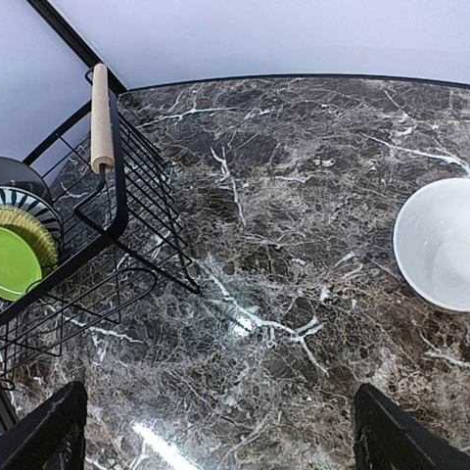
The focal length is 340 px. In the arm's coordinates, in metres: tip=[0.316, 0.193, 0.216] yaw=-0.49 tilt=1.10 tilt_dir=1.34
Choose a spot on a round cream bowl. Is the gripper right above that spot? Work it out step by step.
Round cream bowl: at (461, 239)
Spot straight below the gripper: (331, 417)
Gap right in the picture ≈ 0.147 m
Gap up in the picture ≈ 0.128 m
Picture right, in the arm's axes = (cos(yaw), sin(yaw)) = (cos(-0.49), sin(-0.49)) = (0.882, -0.471)
Picture up, in the arm's axes = (-sin(yaw), cos(yaw)) = (0.471, 0.882)
Move = gap right × picture right + gap up × picture up = 0.147 × (0.882, -0.471) + 0.128 × (0.471, 0.882) = (0.190, 0.044) m
Goal = tip + move = (0.316, 0.193) + (0.190, 0.044) = (0.506, 0.237) m
Distance to move = √(0.190² + 0.044²) = 0.195 m
Lined up (within 0.02 m)? 0.195 ≥ 0.02, so no
